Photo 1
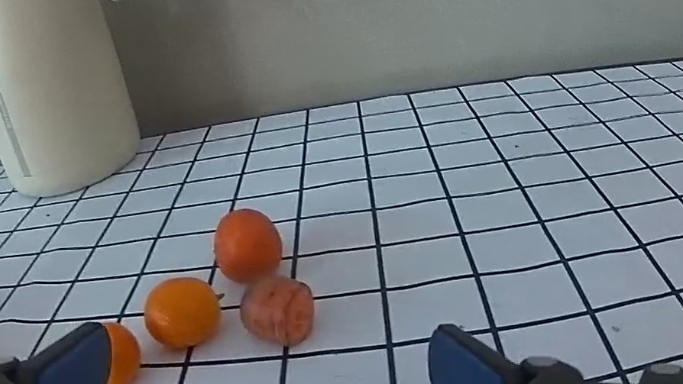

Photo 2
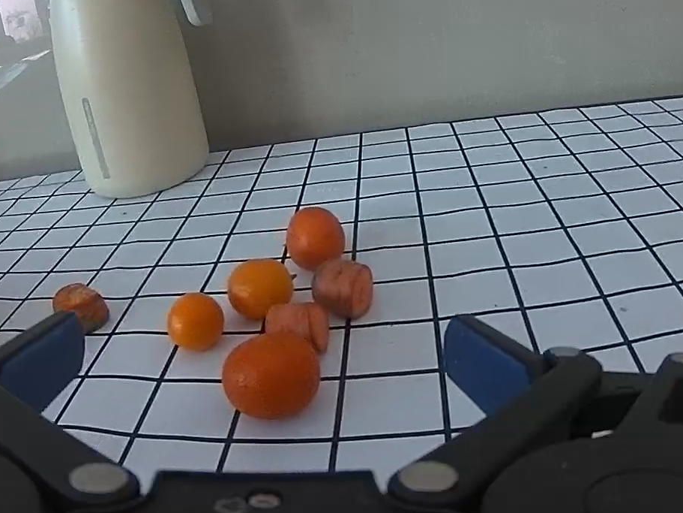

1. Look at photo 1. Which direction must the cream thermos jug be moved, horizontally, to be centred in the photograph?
right
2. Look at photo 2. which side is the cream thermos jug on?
left
